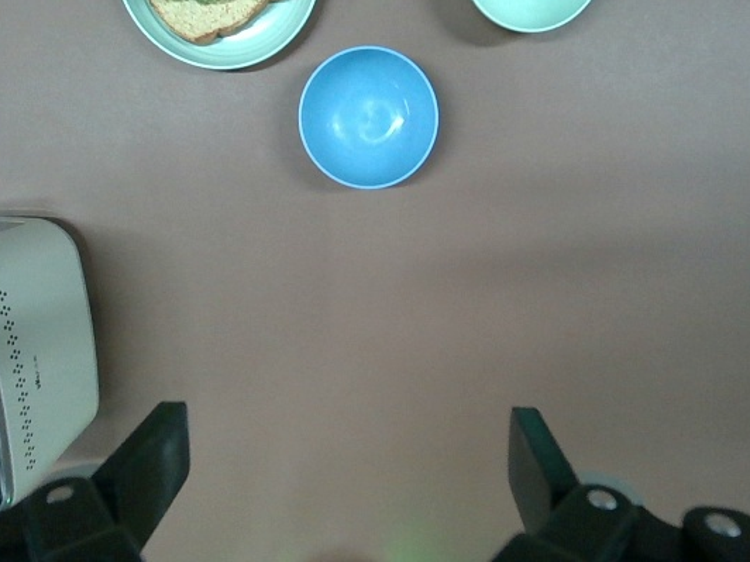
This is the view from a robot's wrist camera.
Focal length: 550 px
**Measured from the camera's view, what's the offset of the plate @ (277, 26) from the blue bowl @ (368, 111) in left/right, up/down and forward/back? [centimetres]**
left by 9.2 centimeters, up by 8.4 centimeters and back by 1.9 centimeters

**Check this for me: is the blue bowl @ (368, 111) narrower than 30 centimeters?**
yes

